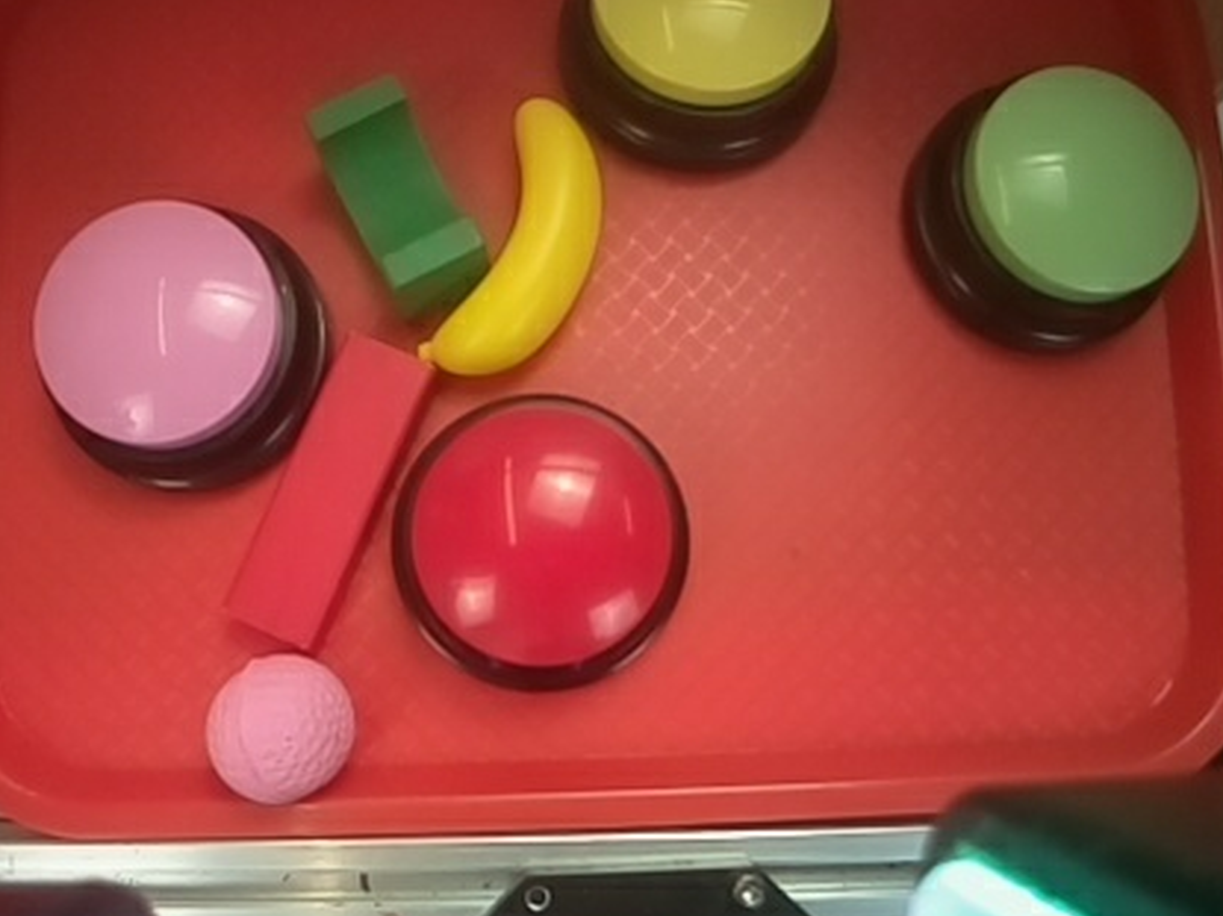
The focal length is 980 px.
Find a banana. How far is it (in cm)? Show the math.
Location: (526, 242)
Edges: (478, 376), (579, 127)
Size in the image = sqrt((579 - 478)^2 + (376 - 127)^2) = 269 px
True size ≈ 8.1 cm
Depth = focal length * true size / size in the image = 980 * 8.1 / 269 = 29.5 cm
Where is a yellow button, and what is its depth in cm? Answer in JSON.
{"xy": [711, 1], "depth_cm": 26.6}
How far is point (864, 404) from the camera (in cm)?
29.6
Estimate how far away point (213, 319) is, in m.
0.266
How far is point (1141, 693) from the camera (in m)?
0.291
